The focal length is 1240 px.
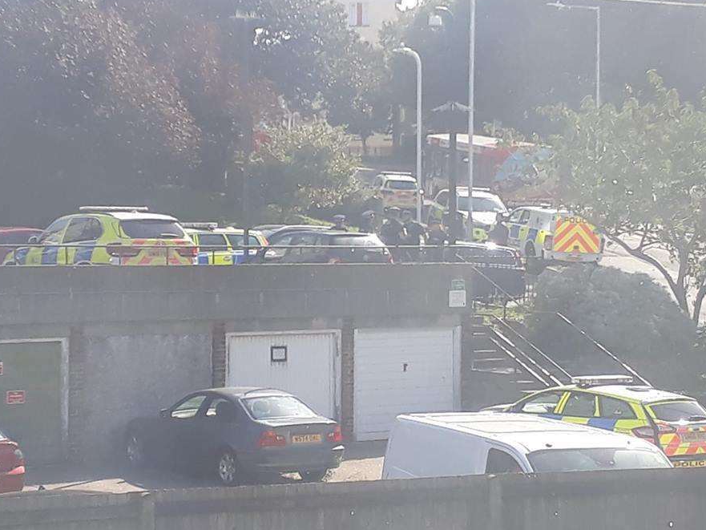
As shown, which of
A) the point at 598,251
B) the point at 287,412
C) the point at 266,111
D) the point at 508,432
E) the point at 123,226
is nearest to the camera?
the point at 508,432

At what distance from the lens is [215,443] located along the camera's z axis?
58.0ft

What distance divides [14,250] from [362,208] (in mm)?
25695

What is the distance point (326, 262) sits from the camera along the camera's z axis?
2499 centimetres

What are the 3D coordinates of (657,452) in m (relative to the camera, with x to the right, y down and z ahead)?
(2.90, 1.78, 11.75)

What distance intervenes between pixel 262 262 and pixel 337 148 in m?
23.2

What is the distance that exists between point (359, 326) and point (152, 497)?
1350cm

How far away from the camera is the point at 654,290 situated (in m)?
27.4

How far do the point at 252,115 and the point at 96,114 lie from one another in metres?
7.37

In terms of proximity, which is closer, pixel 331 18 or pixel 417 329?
pixel 417 329

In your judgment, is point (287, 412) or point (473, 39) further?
point (473, 39)

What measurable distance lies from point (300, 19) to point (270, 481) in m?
35.8

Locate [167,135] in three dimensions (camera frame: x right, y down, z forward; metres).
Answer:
(-6.03, -4.18, 40.25)

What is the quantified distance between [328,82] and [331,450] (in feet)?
121

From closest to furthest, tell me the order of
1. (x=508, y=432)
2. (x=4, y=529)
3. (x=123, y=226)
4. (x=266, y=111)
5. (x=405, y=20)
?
1. (x=4, y=529)
2. (x=508, y=432)
3. (x=123, y=226)
4. (x=266, y=111)
5. (x=405, y=20)

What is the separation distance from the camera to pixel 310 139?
46.1m

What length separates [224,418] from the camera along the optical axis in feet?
58.3

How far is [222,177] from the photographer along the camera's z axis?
48.0 metres

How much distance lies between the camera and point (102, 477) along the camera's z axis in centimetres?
1916

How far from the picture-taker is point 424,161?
61.4m

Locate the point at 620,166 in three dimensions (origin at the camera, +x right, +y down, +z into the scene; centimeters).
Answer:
(596, -220, 2756)

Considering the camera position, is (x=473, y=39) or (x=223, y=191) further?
(x=223, y=191)

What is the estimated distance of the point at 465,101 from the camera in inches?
2644
